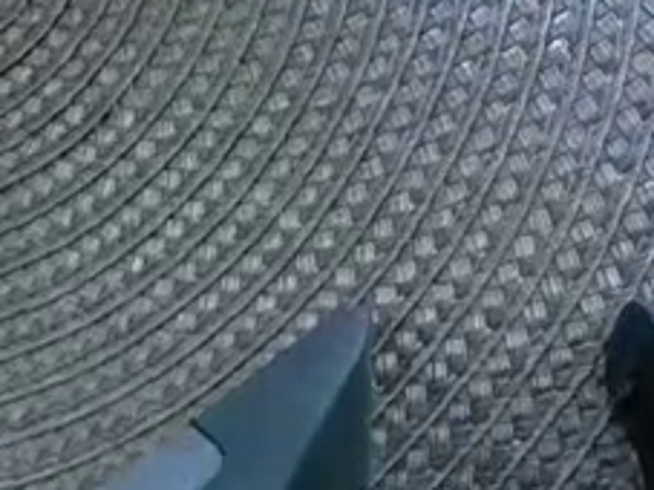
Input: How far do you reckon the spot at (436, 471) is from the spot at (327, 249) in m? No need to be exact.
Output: 0.03 meters
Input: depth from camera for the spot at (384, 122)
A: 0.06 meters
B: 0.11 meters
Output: B
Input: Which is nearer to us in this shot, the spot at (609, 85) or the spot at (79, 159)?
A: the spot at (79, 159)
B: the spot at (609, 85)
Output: B
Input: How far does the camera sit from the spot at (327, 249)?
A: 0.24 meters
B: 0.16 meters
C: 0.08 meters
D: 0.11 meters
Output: D
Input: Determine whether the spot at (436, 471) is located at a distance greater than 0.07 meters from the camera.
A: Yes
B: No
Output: A
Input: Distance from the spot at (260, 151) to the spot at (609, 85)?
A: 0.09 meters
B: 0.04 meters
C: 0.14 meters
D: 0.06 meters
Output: B
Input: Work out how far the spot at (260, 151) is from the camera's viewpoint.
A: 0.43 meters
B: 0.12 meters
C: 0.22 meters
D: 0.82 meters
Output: B
